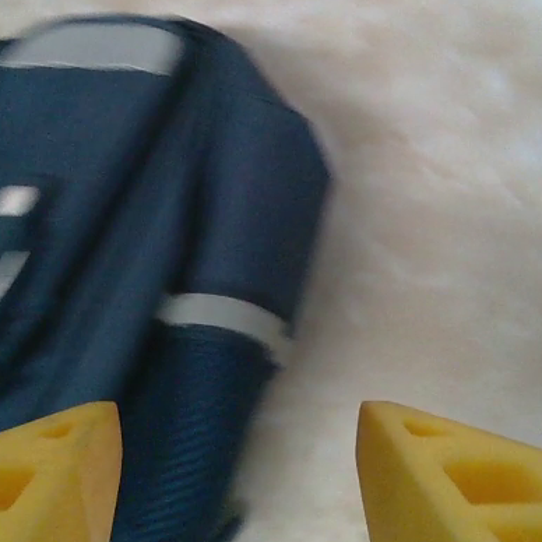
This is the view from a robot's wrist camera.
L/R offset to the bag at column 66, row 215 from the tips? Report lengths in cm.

left 6.5 centimeters

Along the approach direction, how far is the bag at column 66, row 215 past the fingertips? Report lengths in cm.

12.3 centimeters

